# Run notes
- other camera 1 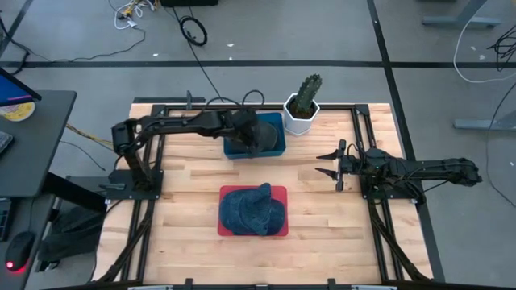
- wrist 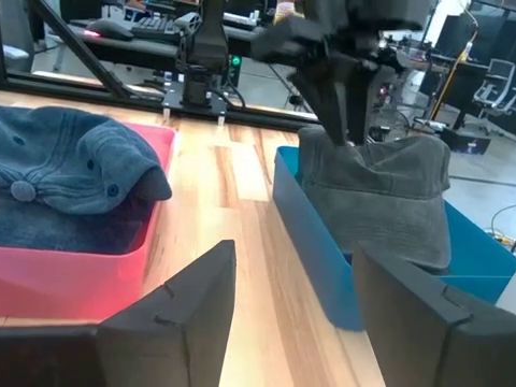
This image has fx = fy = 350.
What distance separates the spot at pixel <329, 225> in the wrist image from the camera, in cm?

34 cm

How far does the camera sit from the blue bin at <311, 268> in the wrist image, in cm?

33 cm

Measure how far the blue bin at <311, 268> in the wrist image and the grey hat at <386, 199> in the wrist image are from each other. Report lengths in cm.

10 cm

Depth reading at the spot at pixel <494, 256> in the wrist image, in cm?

33 cm

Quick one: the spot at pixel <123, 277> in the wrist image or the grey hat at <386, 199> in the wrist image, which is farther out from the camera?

the grey hat at <386, 199> in the wrist image

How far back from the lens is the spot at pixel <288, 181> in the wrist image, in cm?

39 cm

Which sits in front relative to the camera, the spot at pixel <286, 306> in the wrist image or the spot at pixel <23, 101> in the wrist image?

the spot at pixel <286, 306> in the wrist image

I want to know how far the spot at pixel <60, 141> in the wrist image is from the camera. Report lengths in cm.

31 cm

